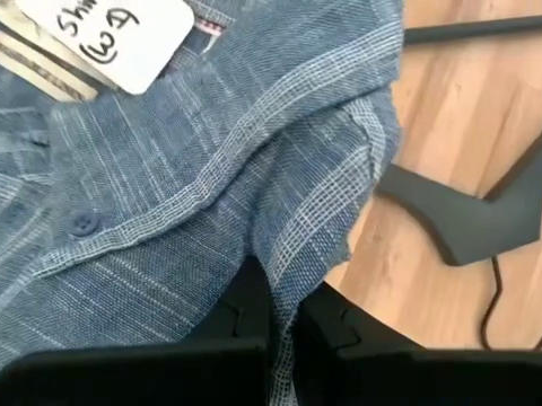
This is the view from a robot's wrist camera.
Any idea how far the point at <523, 384> is from the shirt at <316, 243>?
Options: 102 mm | 191 mm | 55 mm
-> 55 mm
What is the depth value of the shirt at <316, 243>?
Options: 174 mm | 90 mm | 336 mm
-> 90 mm
For this image, determine the depth of the point at <445, 336>.
Options: 246 mm | 124 mm
-> 246 mm
Find which of the point at <127, 196> and the point at <523, 384> lies farther from the camera.
Options: the point at <523, 384> | the point at <127, 196>
-> the point at <127, 196>
Determine whether the point at <22, 276> or the point at <449, 152> is closer to the camera.
Options: the point at <22, 276> | the point at <449, 152>
-> the point at <22, 276>
Which of the point at <527, 131> and the point at <73, 187> is at the front, depth-wise?
Options: the point at <73, 187> | the point at <527, 131>
-> the point at <73, 187>
Next, the distance between the point at <445, 336> and the point at <449, 152>.
Options: 120 mm | 77 mm
-> 120 mm
What distance separates the point at <73, 187> from the point at <127, 196>?
Options: 14 mm | 7 mm | 27 mm | 4 mm
-> 27 mm
